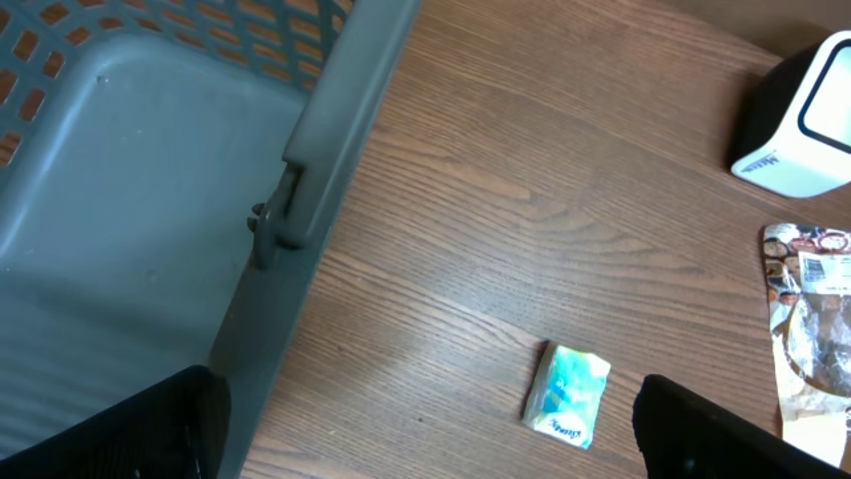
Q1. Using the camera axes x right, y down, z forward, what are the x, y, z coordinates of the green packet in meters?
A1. (0.110, 0.132, 0.349)

